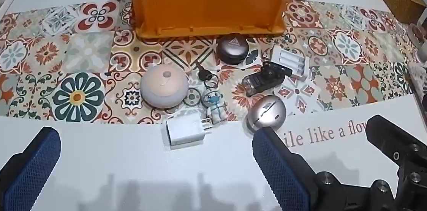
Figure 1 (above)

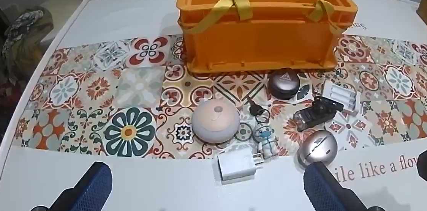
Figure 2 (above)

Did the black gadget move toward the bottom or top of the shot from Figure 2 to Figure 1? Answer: top
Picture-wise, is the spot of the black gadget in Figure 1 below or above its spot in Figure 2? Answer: above
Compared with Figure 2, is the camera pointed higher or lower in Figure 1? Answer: lower
